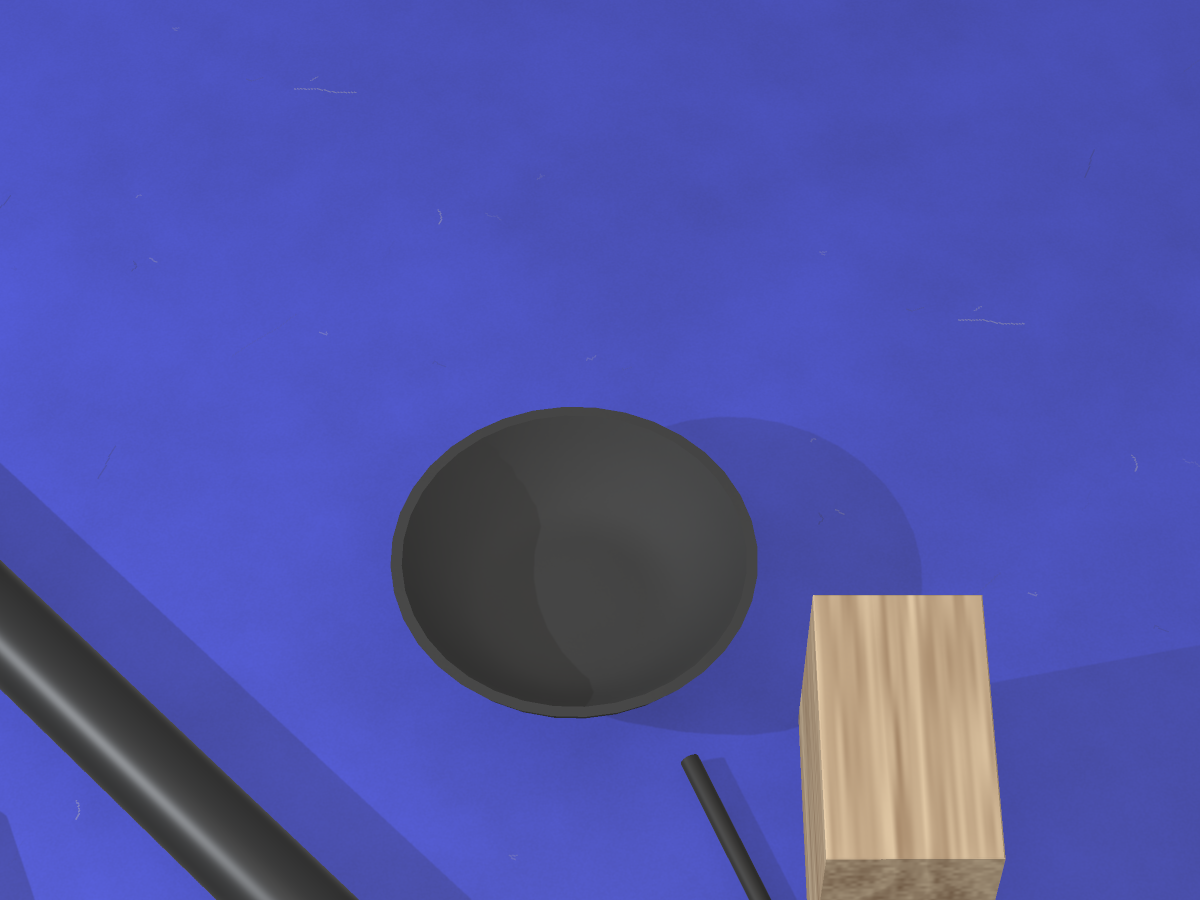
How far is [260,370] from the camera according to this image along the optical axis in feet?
2.84

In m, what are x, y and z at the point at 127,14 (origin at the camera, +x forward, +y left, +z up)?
(0.944, 0.149, 0.137)

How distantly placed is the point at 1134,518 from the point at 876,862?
172 millimetres

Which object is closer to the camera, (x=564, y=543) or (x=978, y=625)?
(x=978, y=625)

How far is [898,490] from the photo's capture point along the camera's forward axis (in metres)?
0.84

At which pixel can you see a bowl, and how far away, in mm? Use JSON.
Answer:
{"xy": [574, 562], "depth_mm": 824}

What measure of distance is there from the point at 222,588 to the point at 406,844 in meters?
0.10

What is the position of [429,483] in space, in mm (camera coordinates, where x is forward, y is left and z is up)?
(813, 46, -9)

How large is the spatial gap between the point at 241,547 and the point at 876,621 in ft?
0.62

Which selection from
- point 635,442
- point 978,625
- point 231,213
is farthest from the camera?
point 231,213

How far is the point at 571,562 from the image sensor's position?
32.46 inches

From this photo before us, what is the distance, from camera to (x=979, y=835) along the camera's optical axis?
71.2 cm

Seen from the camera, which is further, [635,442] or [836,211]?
[836,211]

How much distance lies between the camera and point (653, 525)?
828mm

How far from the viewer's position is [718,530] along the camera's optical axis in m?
0.81

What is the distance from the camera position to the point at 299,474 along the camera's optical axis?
33.29 inches

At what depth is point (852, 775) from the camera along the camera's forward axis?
0.72 m

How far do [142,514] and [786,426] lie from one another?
0.603ft
